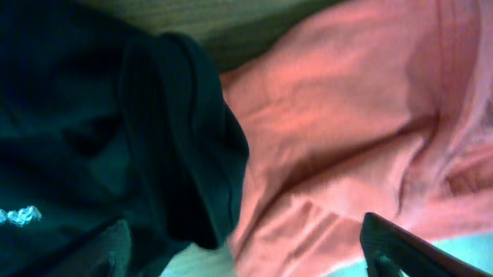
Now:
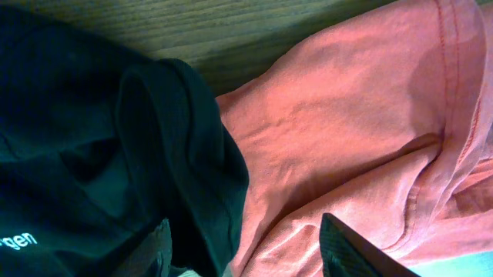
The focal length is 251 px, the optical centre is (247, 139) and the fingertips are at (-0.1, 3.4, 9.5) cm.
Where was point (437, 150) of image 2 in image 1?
[432, 132]
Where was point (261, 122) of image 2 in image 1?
[261, 100]
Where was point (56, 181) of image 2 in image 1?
[61, 155]
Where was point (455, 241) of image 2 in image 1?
[448, 222]
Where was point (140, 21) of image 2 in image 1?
out of view
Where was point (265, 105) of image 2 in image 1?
[265, 83]
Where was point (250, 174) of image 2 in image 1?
[251, 150]
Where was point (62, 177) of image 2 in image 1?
[65, 153]
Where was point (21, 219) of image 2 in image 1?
[24, 194]
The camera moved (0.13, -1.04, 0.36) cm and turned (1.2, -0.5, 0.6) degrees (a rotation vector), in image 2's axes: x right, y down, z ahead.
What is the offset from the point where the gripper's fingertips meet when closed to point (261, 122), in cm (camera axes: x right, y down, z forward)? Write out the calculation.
Same point in image 1: (261, 100)
Lens distortion: small
Corrected for the turn = (261, 100) rotated by (-1.2, 0.5, -0.6) degrees = (263, 105)
Disparity in y = 105 - 122 = -17 px
Pixels from centre = 105 - 139 = -34 px
Depth = (focal length * move down - pixels from centre * move ahead) / disparity = (251 * (-1.04) - (-34) * 0.36) / (-17) = (-261.04 - (-12.24)) / (-17) = -248.8 / (-17) = 14.6 cm
Right of the camera = (x - centre x) * depth / focal length = (261 - 247) * 14.6 / 251 = 0.8 cm
Down from the camera = (y - centre y) * depth / focal length = (122 - 139) * 14.6 / 251 = -1.0 cm
From the fingertips = (right, down, depth) - fingertips = (0.8, -1.0, 14.6) - (-0.1, 3.4, 9.5) = (0.9, -4.4, 5.1) cm
Between the fingers? no
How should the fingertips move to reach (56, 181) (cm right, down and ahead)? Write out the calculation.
Same point in image 1: (61, 155)
Lens distortion: small
Corrected for the turn = (61, 155) rotated by (-1.2, 0.5, -0.6) degrees = (64, 162)
Disparity in y = 162 - 181 = -19 px
Pixels from centre = 162 - 139 = 23 px
Depth = (focal length * move down - pixels from centre * move ahead) / disparity = (251 * (-1.04) - 23 * 0.36) / (-19) = (-261.04 - 8.28) / (-19) = -269.32 / (-19) = 14.2 cm
Right of the camera = (x - centre x) * depth / focal length = (56 - 247) * 14.2 / 251 = -10.8 cm
Down from the camera = (y - centre y) * depth / focal length = (181 - 139) * 14.2 / 251 = 2.4 cm
From the fingertips = (right, down, depth) - fingertips = (-10.8, 2.4, 14.2) - (-0.1, 3.4, 9.5) = (-10.7, -1.0, 4.7) cm
Between the fingers? no
